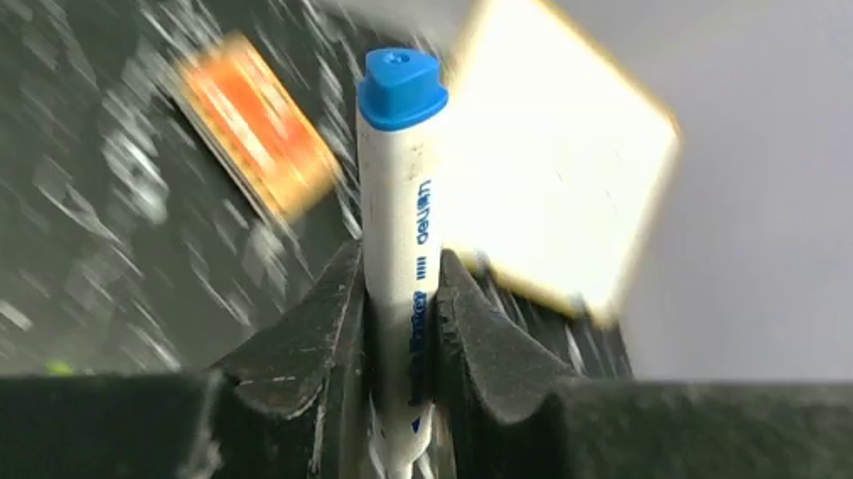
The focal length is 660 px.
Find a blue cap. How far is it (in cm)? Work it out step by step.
Location: (402, 93)
Edge pixels: (358, 90), (445, 90)
Span in the image = 445 - 358 = 87 px
True span ≈ 1.2 cm
Distance = focal length · true span / span in the image = 660 · 1.2 / 87 = 9.1 cm
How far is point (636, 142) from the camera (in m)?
0.612
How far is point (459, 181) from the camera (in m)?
0.486
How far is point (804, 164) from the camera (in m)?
0.667
